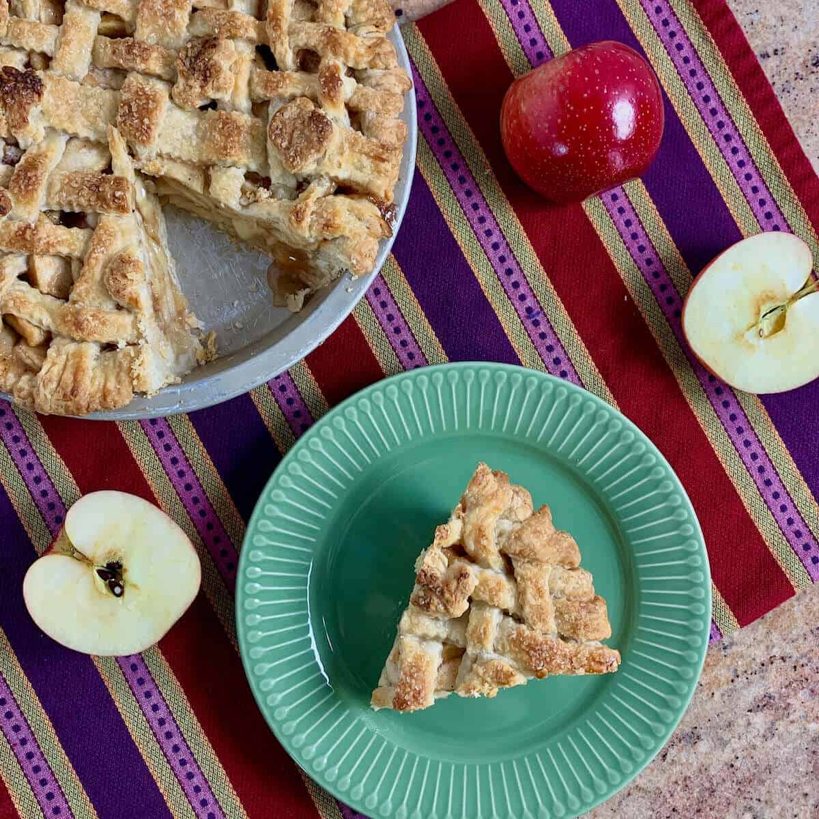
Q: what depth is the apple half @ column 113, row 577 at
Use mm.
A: 619 mm
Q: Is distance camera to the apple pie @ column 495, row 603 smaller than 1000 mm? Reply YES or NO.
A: YES
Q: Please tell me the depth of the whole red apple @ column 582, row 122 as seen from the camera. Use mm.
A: 590 mm
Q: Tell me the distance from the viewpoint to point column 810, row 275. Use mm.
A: 630 mm
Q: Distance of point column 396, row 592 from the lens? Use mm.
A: 627 mm
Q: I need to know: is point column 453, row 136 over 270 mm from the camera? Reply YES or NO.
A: YES
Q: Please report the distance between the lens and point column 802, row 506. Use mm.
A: 638 mm
